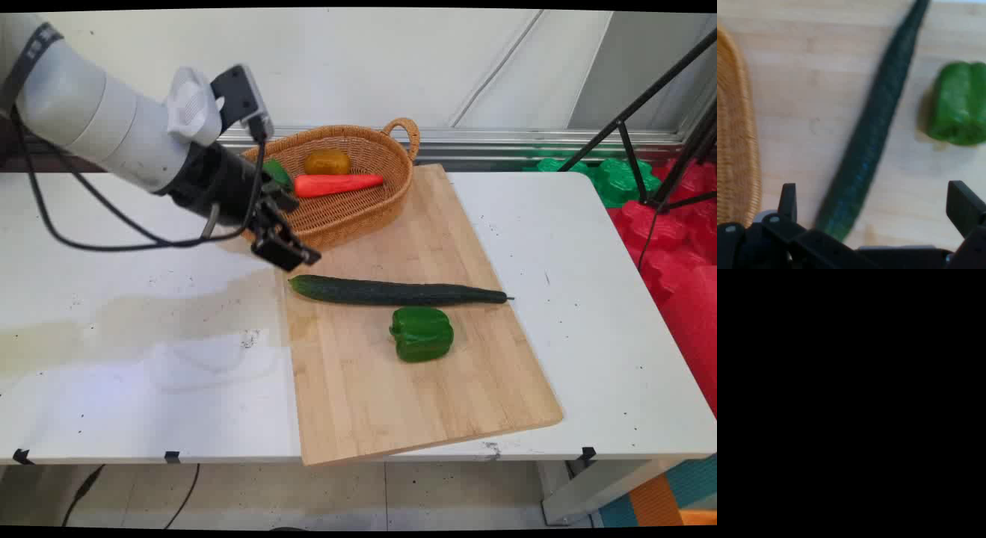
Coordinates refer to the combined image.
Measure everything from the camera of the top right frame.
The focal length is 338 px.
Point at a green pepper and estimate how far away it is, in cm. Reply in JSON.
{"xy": [957, 104], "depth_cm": 32.7}
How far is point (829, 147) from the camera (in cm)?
39.8
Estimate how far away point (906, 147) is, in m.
0.384
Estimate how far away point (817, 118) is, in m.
0.415
